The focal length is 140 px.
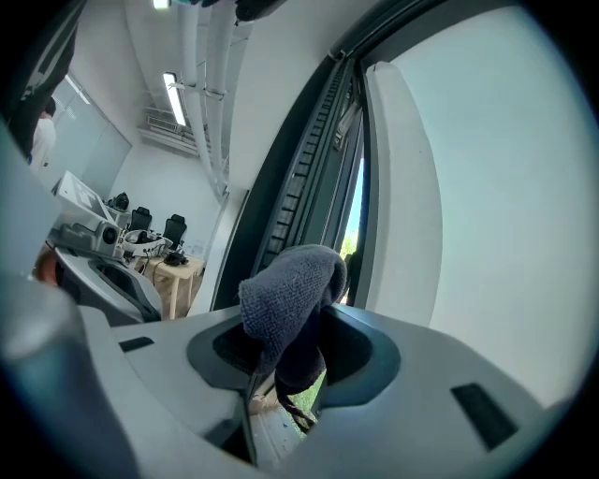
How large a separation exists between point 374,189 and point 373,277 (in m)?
0.118

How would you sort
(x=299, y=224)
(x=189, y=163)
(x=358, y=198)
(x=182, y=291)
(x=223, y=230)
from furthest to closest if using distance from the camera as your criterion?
(x=189, y=163) → (x=223, y=230) → (x=182, y=291) → (x=358, y=198) → (x=299, y=224)

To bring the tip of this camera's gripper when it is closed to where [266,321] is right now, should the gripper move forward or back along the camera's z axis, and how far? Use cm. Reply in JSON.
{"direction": "back", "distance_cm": 4.7}

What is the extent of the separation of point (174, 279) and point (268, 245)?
1287 mm

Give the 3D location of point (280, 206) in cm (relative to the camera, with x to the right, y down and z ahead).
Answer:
(-1.8, -2.8, 13.6)

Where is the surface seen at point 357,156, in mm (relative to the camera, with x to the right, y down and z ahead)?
(107, -145, 231)

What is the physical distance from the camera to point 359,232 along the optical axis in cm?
17.8

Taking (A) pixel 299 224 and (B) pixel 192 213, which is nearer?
(A) pixel 299 224

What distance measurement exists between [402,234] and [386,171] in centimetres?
9.7

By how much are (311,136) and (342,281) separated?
160 mm

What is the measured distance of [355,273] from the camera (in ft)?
0.561

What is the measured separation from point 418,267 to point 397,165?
5.95 inches

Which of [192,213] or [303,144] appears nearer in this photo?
[303,144]

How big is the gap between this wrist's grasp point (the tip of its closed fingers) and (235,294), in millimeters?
70

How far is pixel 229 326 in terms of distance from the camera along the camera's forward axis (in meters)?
0.061

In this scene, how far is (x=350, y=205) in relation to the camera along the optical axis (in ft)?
0.733

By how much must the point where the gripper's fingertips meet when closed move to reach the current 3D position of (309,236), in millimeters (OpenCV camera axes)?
(18, -52, 37)

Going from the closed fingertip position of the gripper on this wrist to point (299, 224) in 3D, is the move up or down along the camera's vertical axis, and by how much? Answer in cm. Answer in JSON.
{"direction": "up", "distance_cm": 6.4}

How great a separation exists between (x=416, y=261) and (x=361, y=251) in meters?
0.072

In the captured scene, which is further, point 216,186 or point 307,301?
point 216,186

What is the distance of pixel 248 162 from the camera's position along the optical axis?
41.26 inches

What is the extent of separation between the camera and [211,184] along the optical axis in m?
2.437

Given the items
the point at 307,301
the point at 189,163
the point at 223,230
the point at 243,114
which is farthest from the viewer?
the point at 189,163

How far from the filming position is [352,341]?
0.065 metres

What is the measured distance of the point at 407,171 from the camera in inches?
6.48

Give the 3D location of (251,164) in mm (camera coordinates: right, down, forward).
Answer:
(-392, -587, 1065)

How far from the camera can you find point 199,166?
279.1cm
